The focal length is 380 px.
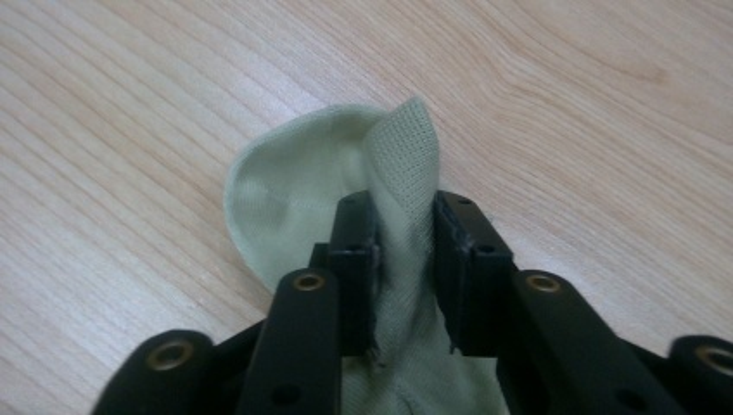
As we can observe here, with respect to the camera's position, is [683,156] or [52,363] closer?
[52,363]

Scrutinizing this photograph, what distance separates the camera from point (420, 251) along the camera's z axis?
0.305 ft

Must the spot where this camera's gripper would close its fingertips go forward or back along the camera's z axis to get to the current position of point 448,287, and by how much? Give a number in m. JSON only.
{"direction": "back", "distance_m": 0.030}

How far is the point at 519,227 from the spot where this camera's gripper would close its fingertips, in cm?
4.3

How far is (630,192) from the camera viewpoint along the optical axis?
0.432 feet

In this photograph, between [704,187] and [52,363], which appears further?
[704,187]

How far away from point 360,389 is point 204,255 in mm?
58

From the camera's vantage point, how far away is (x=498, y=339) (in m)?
0.075

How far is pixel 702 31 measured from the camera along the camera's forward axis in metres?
0.160

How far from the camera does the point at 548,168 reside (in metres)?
0.131

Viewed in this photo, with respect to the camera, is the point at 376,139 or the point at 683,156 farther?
the point at 683,156

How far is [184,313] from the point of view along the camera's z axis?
0.339 ft

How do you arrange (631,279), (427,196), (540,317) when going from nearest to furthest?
(540,317), (427,196), (631,279)

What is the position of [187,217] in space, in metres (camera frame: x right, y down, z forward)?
(-0.053, 0.003, 0.111)

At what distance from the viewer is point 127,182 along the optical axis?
0.112 metres

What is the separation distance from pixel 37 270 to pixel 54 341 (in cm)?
2.0

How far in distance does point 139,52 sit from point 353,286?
0.370ft

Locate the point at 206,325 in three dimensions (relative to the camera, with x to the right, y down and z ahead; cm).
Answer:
(-4.4, 3.3, 10.3)

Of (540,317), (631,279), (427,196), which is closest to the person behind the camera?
(540,317)

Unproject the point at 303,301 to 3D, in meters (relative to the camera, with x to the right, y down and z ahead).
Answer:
(-0.011, 0.016, 0.065)

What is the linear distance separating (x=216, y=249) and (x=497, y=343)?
79 mm

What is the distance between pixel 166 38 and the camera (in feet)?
0.421

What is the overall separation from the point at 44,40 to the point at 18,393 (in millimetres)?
107

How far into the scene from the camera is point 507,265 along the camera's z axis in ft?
0.237

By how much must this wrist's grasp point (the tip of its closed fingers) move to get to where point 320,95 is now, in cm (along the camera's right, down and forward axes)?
(-2.4, -4.4, 1.6)

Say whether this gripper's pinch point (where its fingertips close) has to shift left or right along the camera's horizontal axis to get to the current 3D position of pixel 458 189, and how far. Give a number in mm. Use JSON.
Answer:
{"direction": "right", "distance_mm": 22}
